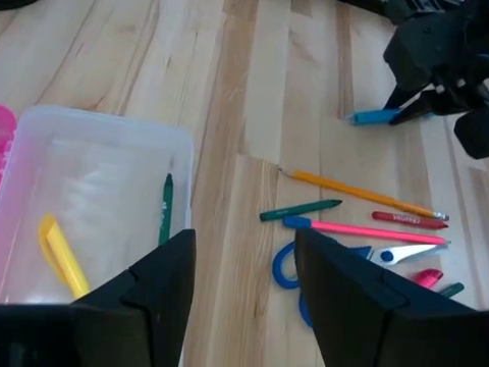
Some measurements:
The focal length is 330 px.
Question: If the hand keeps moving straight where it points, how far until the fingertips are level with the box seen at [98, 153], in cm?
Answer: 17.8cm

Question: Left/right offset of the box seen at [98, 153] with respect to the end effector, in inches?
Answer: 4.4in to the left

